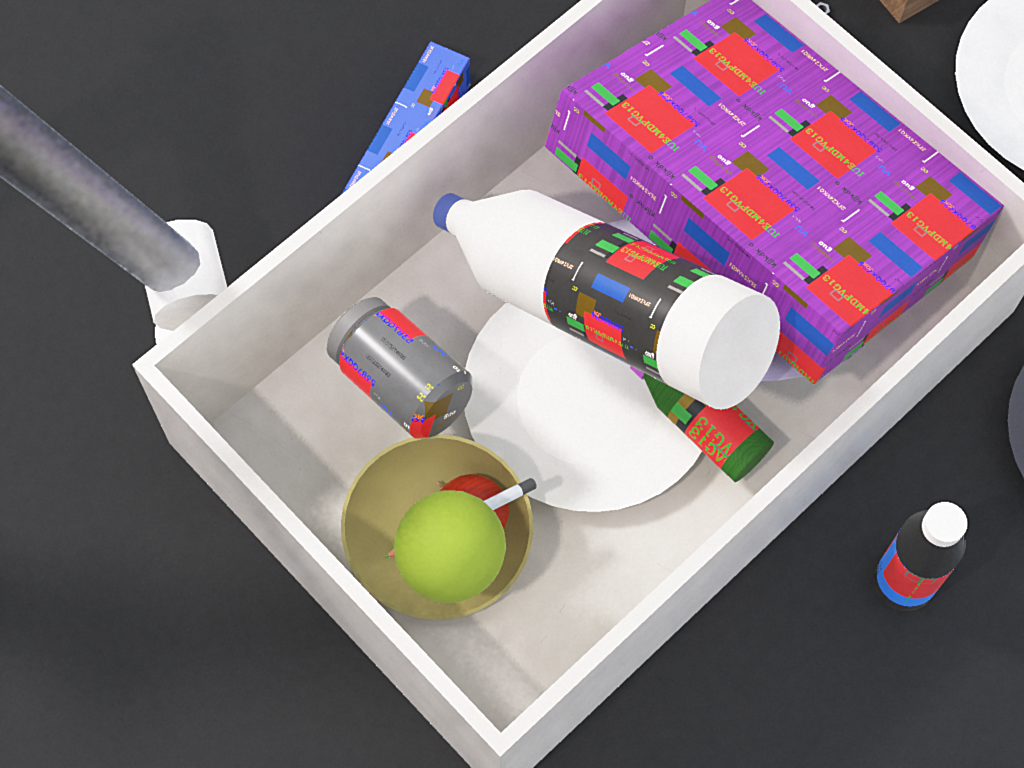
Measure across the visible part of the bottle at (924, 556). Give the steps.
Actual size ≈ 4.7 cm
Endpoints: (895, 537), (949, 573)
Size in the image = √((949 - 895)² + (573 - 537)²) = 65 px
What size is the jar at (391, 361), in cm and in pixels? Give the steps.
Actual size ≈ 11.8 cm
Endpoints: (341, 316), (456, 418)
Size in the image = √((456 - 341)² + (418 - 316)²) = 154 px
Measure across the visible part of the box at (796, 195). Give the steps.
Actual size ≈ 30.2 cm
Endpoints: (630, 48), (916, 302)
Size in the image = √((916 - 630)² + (302 - 48)²) = 383 px
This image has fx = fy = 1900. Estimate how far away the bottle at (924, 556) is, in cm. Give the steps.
Distance = focal length × actual size / size in the image = 1900 × 4.7 / 65 = 137.4 cm
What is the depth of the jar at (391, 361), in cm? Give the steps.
Distance = focal length × actual size / size in the image = 1900 × 11.8 / 154 = 145.6 cm
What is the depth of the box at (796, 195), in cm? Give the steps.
Distance = focal length × actual size / size in the image = 1900 × 30.2 / 383 = 149.8 cm
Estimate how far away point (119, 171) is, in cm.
166.7
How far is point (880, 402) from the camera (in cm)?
142.3
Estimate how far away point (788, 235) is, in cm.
143.2
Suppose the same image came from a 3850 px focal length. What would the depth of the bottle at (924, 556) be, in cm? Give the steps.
Distance = focal length × actual size / size in the image = 3850 × 4.7 / 65 = 278.4 cm
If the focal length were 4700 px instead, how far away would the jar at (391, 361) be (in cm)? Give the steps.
Distance = focal length × actual size / size in the image = 4700 × 11.8 / 154 = 360.1 cm
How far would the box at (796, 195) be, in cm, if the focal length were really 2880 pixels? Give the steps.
Distance = focal length × actual size / size in the image = 2880 × 30.2 / 383 = 227.1 cm
